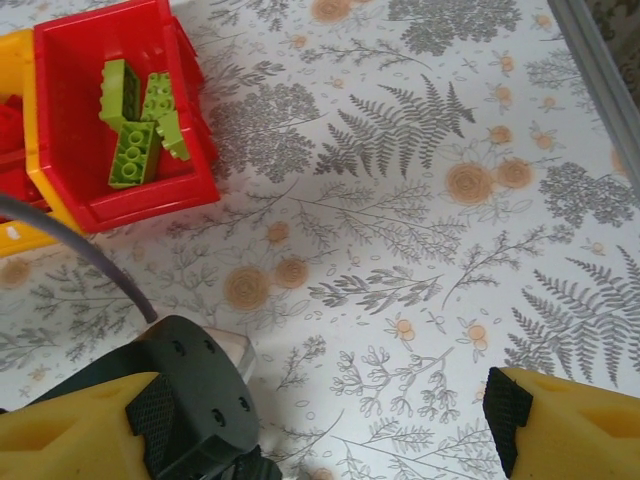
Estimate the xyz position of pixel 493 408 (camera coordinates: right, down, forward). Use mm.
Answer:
(40, 39, 90)

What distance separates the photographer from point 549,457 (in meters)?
0.069

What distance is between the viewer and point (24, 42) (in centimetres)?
33.0

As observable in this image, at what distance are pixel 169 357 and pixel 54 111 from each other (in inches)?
11.68

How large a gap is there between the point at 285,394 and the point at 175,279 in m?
0.138

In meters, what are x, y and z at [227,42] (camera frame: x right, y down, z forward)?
(-0.101, -0.208, 0.409)

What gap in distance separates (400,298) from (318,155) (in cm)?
15.0

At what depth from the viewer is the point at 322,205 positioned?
35.2 cm

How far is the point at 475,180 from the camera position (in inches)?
13.65

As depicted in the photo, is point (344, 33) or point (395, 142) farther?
point (344, 33)

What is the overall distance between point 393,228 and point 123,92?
28.3 cm

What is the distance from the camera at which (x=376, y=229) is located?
342 mm

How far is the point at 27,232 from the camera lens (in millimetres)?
326

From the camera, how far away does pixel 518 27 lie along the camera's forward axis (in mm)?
385

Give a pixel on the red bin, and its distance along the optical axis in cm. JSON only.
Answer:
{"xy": [131, 205], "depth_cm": 32.6}

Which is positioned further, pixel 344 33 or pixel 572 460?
pixel 344 33

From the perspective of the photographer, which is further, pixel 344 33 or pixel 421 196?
pixel 344 33

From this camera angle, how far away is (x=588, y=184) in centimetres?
33.7
